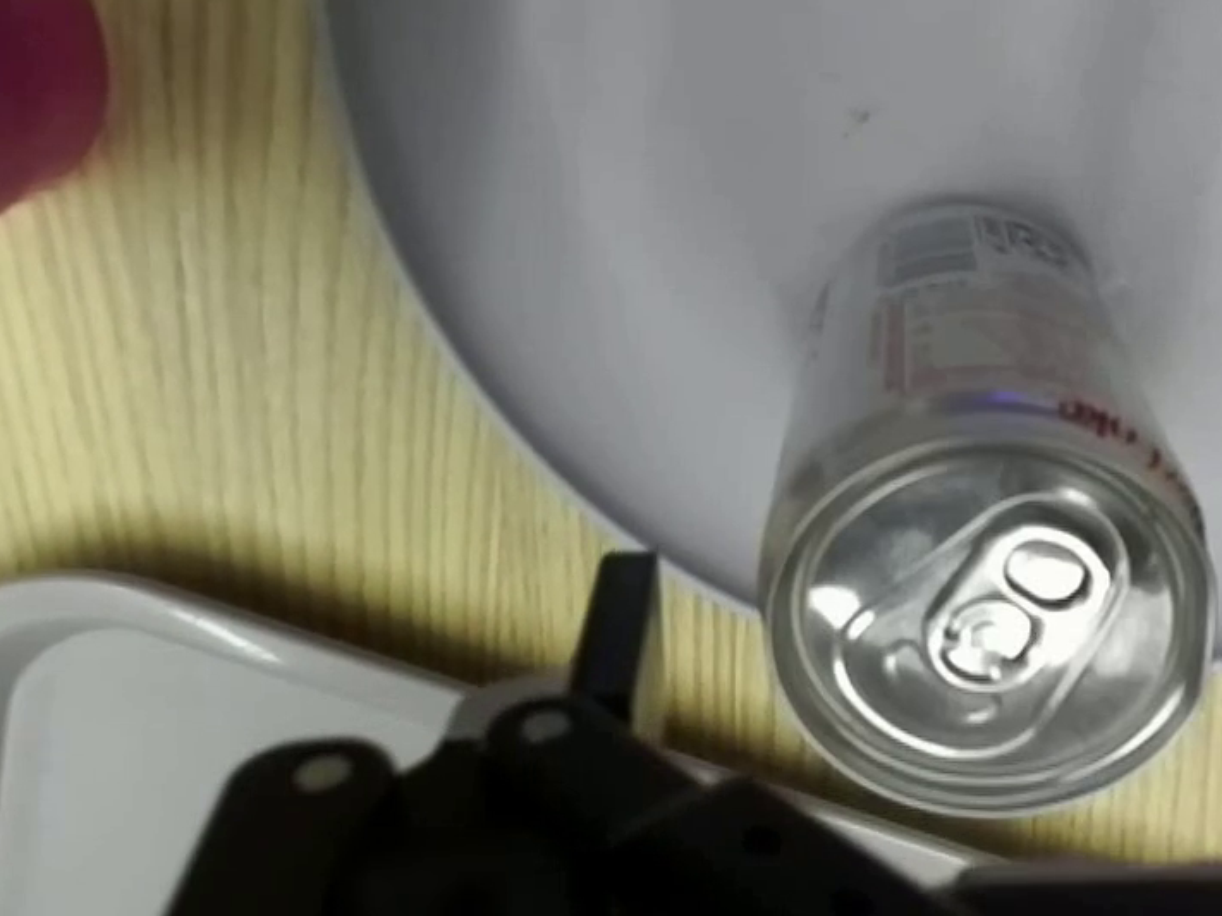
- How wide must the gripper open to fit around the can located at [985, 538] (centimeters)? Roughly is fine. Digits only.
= 5
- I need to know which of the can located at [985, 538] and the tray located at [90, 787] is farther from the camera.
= tray
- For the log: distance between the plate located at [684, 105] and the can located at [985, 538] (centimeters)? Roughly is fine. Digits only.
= 12
